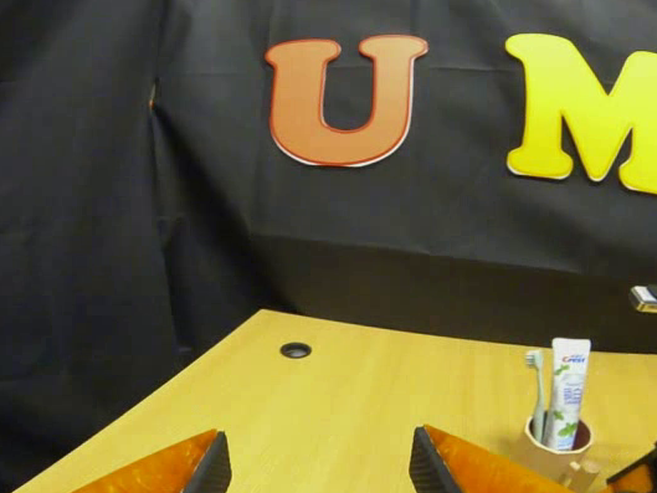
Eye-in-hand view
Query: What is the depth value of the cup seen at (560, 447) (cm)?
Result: 28.2 centimeters
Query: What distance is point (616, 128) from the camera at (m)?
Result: 0.501 meters
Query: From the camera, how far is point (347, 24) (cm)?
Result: 63.0 centimeters
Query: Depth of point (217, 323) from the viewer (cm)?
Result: 81.1 centimeters
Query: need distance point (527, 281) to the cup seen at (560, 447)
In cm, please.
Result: 37.7 centimeters
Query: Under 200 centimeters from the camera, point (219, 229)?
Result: yes
